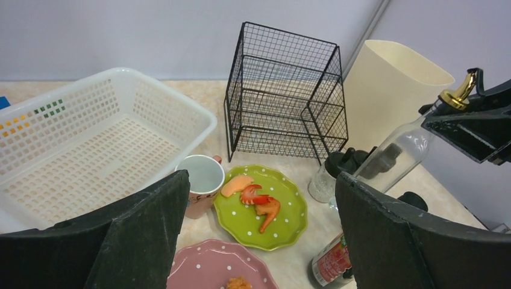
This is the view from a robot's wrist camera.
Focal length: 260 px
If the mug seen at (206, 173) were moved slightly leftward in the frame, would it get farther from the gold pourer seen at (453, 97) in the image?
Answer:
yes
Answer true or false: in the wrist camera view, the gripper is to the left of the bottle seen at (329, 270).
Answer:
true
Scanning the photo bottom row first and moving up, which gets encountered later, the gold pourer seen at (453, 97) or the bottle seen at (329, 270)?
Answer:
the gold pourer
